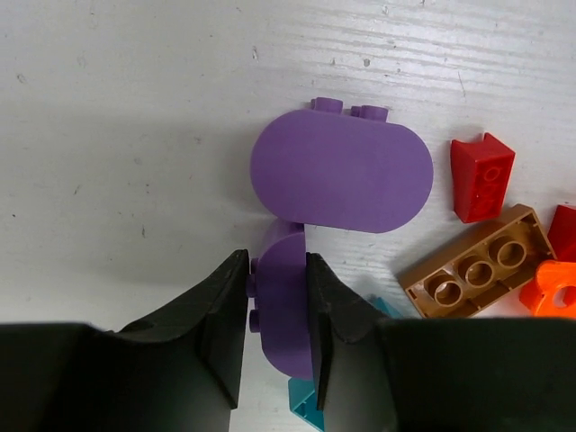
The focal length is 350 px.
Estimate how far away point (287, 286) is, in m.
0.131
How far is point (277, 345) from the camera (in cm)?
13.6
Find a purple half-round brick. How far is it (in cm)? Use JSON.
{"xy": [328, 168], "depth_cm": 12.1}
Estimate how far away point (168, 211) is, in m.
0.150
